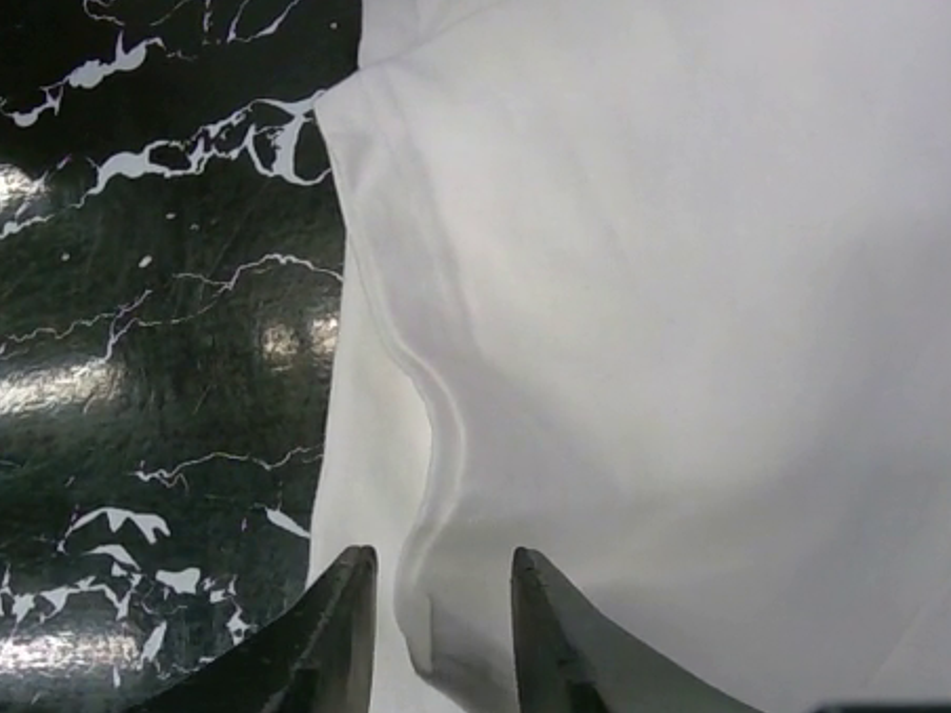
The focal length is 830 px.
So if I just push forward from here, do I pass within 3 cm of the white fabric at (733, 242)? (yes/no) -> no
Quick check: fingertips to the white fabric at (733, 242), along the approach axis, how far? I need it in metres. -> 0.066
